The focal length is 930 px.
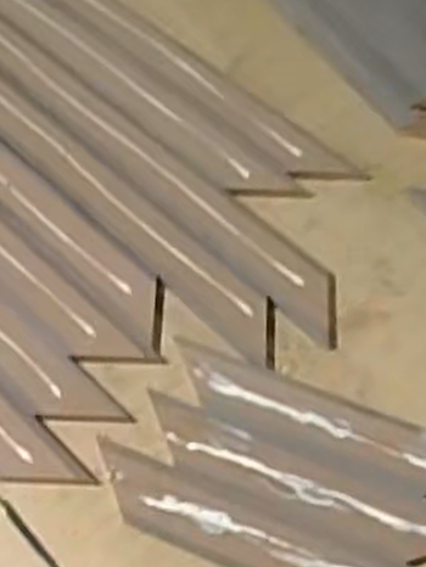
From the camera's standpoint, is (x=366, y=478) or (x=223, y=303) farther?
(x=223, y=303)

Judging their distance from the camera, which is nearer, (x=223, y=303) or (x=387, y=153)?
(x=223, y=303)

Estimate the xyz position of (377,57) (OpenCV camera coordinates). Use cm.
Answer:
(12.9, -17.6, 75.8)

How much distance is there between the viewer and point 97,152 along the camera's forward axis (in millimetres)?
735

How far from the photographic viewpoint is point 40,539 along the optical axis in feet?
1.772

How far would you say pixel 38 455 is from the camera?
0.569m

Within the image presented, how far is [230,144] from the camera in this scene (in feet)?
2.424

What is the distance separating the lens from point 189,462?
56.5 centimetres

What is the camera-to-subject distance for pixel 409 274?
667mm

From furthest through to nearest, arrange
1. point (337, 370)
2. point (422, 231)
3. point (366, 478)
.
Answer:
point (422, 231)
point (337, 370)
point (366, 478)

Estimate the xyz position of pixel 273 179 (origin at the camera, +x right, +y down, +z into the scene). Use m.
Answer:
(0.045, -0.078, 0.718)

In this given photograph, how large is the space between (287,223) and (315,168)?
0.194ft

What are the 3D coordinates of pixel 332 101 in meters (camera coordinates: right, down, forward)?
(0.095, -0.144, 0.766)

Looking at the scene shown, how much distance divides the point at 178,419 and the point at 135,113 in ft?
0.937

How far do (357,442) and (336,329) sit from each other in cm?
9.1

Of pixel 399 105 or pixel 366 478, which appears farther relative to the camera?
pixel 399 105

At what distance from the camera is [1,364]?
609 mm

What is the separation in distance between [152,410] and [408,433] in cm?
16.0

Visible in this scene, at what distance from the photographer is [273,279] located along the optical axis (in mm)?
658

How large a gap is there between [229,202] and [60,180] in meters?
0.132

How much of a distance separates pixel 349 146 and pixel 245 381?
23.2 centimetres

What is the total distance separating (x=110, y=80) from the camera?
78.5 centimetres

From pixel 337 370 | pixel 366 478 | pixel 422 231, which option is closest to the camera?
pixel 366 478
